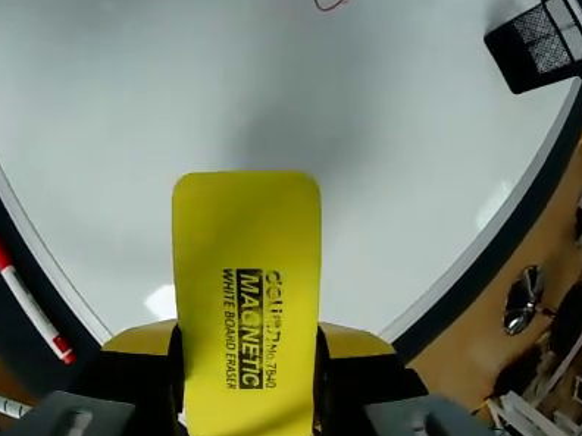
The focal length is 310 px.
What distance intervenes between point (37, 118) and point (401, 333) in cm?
37.1

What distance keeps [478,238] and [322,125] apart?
0.184 m

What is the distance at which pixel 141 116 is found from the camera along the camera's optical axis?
0.663ft

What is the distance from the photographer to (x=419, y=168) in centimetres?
24.1

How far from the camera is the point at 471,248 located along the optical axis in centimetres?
25.8

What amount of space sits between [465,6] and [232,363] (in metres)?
0.369

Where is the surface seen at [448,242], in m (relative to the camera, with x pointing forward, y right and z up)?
(0.253, 0.143, -0.025)

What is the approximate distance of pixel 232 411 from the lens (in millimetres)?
88

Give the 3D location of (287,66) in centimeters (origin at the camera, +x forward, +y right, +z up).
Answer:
(21.5, 0.0, 11.4)

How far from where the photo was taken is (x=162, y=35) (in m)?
0.197

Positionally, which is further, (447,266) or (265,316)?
(447,266)

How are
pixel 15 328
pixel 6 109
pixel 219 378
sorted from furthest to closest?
pixel 15 328
pixel 6 109
pixel 219 378

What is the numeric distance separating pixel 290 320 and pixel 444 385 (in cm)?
31.9

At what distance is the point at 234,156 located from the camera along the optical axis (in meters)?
0.216

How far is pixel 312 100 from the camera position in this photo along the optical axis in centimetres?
22.1

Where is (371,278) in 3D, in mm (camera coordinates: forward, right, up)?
(243, 66, -49)

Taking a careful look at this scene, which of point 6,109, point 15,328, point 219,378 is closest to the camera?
point 219,378

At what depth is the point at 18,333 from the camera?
205 millimetres

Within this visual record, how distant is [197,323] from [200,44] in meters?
0.205

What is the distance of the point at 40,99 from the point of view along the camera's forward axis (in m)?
0.184

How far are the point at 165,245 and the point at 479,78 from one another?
0.325m

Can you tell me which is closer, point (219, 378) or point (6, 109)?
point (219, 378)

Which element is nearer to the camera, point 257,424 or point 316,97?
point 257,424
